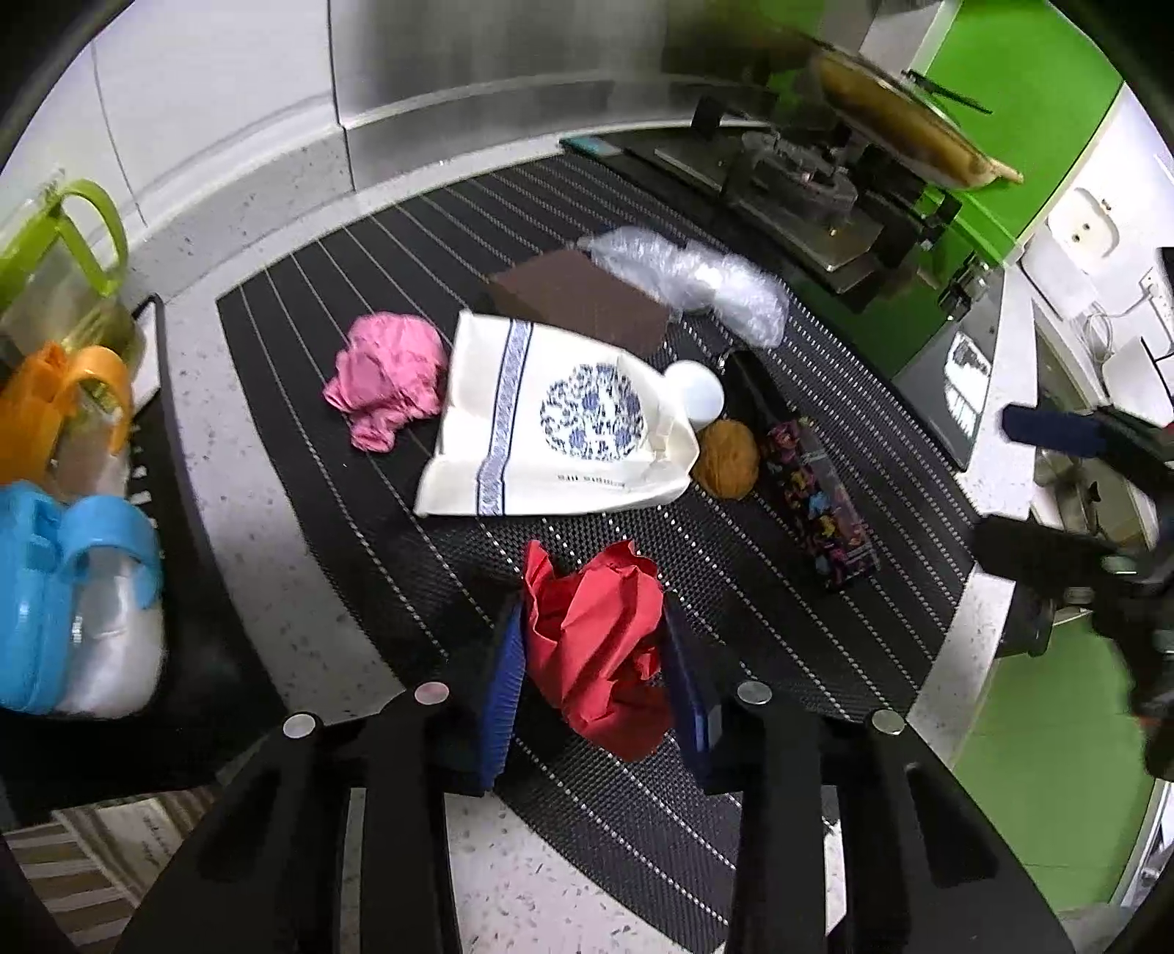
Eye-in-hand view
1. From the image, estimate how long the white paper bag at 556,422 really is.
Lengthwise, the white paper bag at 556,422 comes in at around 9.5 cm.
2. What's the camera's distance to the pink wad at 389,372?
Along the camera's viewing axis, the pink wad at 389,372 is 14.8 cm out.
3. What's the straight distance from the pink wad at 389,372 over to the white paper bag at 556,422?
The white paper bag at 556,422 lies at a distance from the pink wad at 389,372 of about 6.6 cm.
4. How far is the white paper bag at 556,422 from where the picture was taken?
The white paper bag at 556,422 is at a depth of 16.9 cm.
